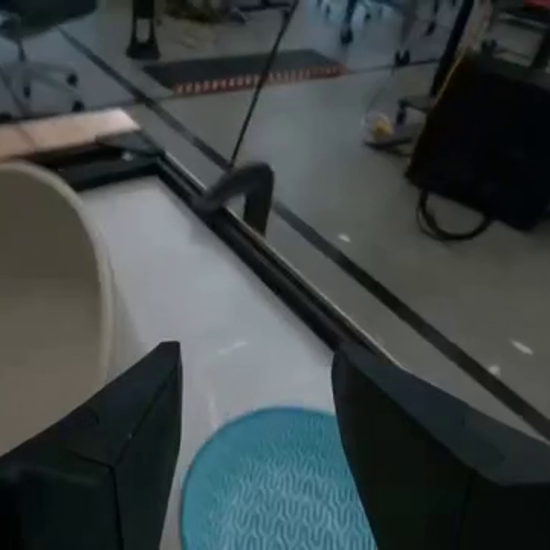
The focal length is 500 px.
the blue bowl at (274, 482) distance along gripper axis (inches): 4.4
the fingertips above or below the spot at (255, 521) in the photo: above
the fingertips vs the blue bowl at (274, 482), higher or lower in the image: higher
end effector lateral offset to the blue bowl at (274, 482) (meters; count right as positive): 0.024
